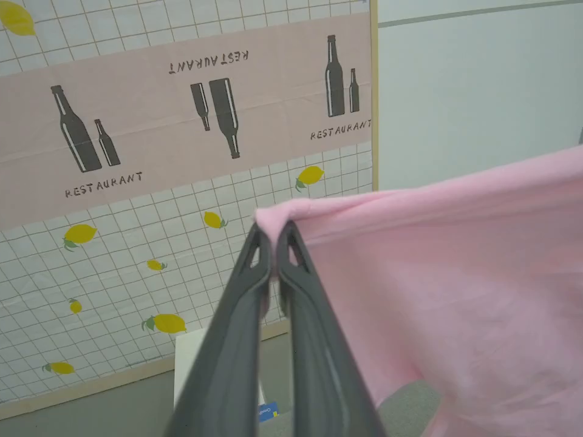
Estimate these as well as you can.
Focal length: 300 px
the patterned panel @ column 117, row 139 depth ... 591 millimetres
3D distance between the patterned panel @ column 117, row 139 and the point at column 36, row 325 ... 560 millimetres
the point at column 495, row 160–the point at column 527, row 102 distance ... 241 millimetres
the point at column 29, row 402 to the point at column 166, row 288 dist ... 591 millimetres
